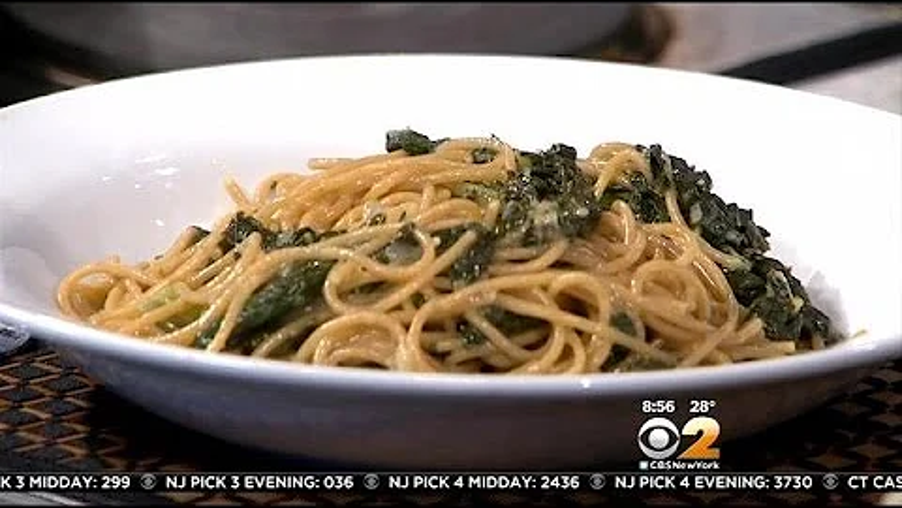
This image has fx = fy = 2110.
Prompt: Now find how far the spot at [587, 104] is from the spaghetti at [470, 266].
Response: 16.2 cm.

Prompt: How far away does the spaghetti sit from the point where this was shot?
Response: 55.6 cm.

Prompt: Quick sanity check: the spot at [117, 236] more than 30 cm out from the camera? Write 1 for yes and 0 for no.
Response: 1

